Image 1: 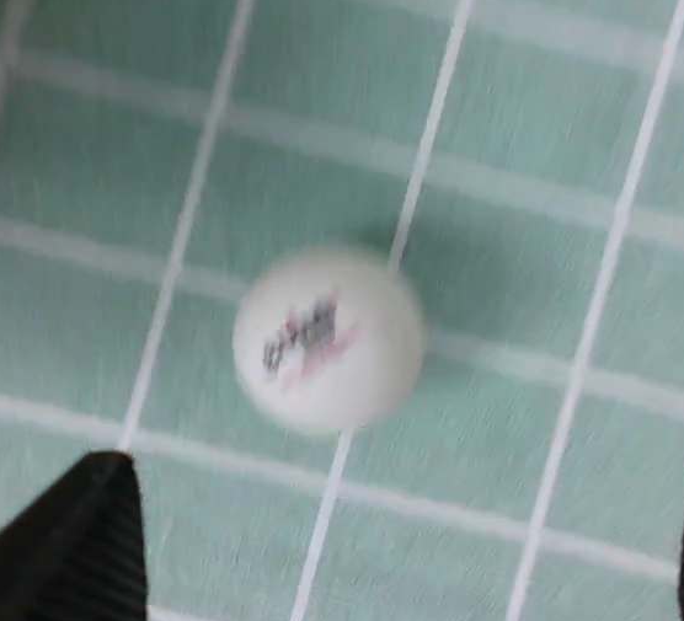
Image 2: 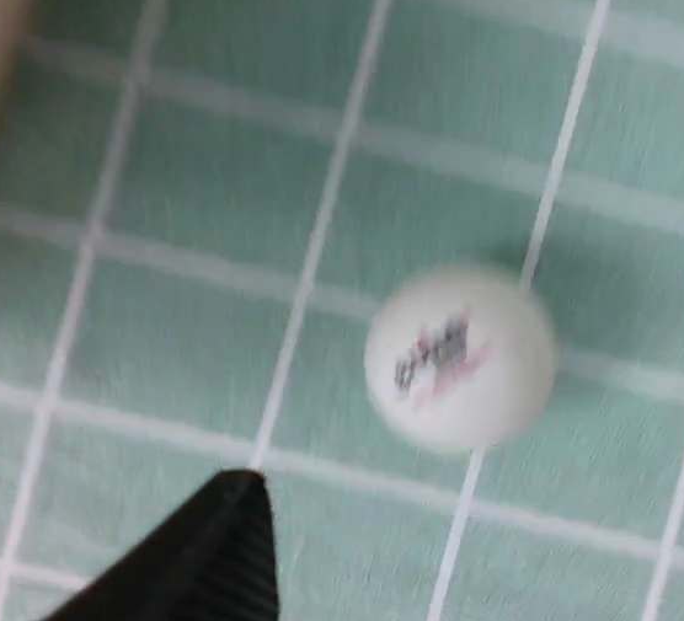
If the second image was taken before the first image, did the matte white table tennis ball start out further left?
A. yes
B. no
B
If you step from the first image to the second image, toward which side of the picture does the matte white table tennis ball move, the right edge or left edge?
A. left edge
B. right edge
B
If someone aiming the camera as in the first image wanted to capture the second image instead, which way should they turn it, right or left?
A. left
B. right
A
